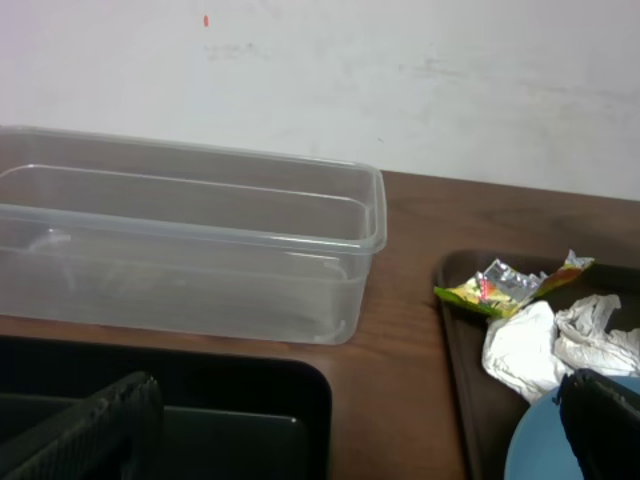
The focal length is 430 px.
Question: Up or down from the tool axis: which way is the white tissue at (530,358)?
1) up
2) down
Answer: 2

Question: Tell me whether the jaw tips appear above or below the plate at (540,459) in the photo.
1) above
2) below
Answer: 1

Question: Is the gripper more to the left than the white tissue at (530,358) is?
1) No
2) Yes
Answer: 2

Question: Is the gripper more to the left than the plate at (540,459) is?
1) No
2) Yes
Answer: 2

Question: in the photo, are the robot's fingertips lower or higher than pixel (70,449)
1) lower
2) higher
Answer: 2

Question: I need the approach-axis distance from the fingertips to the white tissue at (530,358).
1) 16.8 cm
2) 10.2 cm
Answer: 1

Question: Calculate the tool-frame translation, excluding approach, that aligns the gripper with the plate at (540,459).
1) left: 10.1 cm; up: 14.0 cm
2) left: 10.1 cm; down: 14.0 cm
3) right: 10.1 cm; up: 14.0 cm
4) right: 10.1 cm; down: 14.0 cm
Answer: 4

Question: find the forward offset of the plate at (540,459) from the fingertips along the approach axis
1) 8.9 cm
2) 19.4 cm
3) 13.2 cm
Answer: 1

